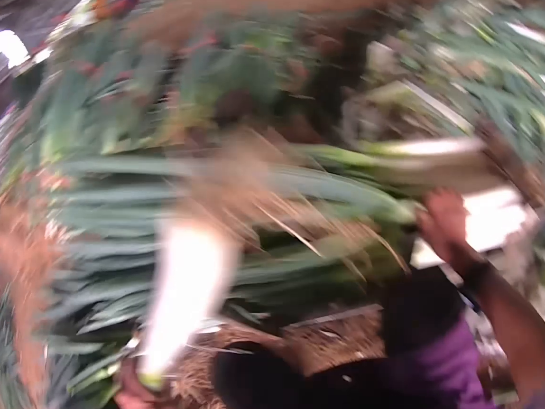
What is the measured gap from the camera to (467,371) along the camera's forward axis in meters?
0.283

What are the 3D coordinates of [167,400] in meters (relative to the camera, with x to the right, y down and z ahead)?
(-0.152, 0.242, 0.298)

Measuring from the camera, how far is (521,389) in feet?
0.571

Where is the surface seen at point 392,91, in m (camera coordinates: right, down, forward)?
(0.389, -0.395, 0.879)

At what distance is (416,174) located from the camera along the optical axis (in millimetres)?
528

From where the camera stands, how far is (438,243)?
0.405m

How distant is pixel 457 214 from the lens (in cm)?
40.9

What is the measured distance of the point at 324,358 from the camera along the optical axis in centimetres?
68.7

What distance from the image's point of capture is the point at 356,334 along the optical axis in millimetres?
710

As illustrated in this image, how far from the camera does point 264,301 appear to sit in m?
0.506

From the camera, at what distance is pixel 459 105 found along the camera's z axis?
75.5cm

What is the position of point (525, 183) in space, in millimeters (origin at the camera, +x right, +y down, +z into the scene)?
(466, -51, 395)
